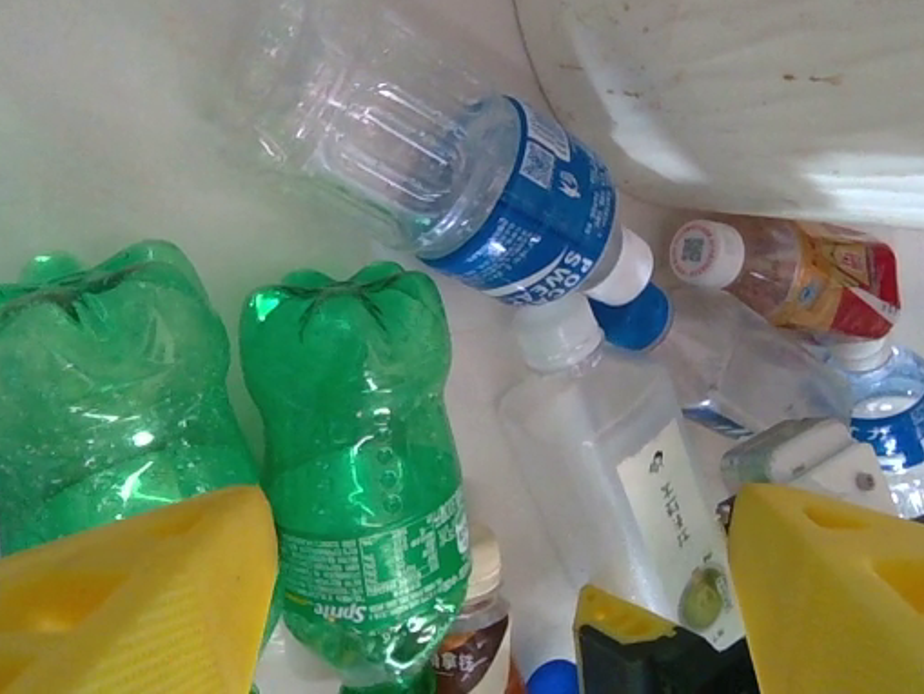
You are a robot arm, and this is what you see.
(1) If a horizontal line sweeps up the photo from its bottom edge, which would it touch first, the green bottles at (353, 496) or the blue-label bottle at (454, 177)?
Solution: the green bottles
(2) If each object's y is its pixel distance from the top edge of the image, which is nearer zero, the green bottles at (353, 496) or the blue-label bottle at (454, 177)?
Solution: the blue-label bottle
